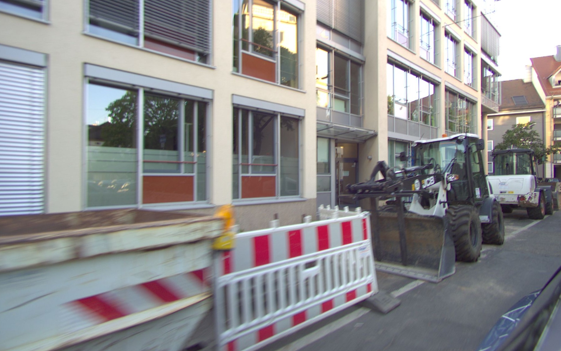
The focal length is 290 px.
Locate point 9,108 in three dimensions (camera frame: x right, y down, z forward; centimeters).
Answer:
(-438, -104, 467)

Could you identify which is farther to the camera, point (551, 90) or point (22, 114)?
point (551, 90)

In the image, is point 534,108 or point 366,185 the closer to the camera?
point 366,185

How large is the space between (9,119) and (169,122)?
6.67m

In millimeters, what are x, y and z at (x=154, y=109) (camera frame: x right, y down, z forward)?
(-3923, -1953, 9003)

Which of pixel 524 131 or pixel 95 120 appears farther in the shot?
pixel 524 131

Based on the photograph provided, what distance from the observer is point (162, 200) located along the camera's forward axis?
20.9 ft

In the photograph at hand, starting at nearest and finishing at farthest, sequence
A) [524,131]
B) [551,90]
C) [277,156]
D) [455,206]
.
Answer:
[455,206]
[277,156]
[524,131]
[551,90]

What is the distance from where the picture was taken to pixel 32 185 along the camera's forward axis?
15.9 feet

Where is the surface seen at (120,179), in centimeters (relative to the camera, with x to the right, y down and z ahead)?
(-322, 7, 586)

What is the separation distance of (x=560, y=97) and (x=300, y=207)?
48.8 m

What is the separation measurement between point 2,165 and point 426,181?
721cm

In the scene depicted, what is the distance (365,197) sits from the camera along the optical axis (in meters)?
5.13

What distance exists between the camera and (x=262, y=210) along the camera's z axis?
7.89 m

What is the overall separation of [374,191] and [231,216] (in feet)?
11.9

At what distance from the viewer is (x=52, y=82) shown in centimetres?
496

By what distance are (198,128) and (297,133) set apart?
301cm

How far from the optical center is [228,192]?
7.24 m

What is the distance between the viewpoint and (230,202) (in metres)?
7.28

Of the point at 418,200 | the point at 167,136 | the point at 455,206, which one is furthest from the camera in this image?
the point at 167,136

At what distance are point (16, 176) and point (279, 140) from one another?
7019 mm

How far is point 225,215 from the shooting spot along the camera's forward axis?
7.15 meters

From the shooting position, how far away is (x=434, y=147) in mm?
7855
